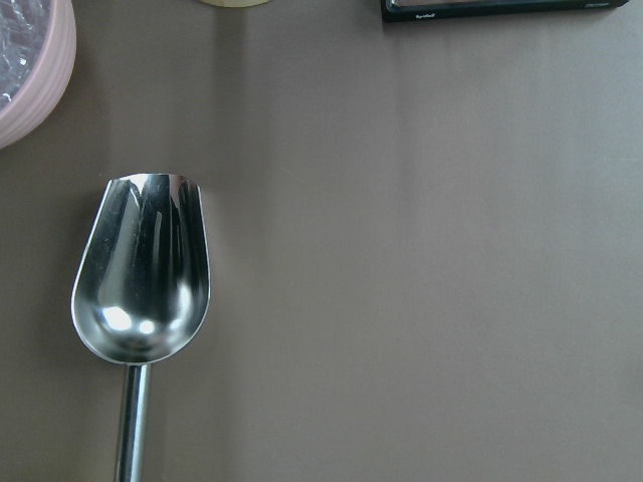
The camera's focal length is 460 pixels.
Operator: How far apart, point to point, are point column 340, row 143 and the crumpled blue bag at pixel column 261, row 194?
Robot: no crumpled blue bag visible
Operator: Report the point-to-point distance between point column 81, row 148 and point column 363, row 105.
Robot: 234 millimetres
Operator: Point column 210, row 149 — depth?
Robot: 384 millimetres
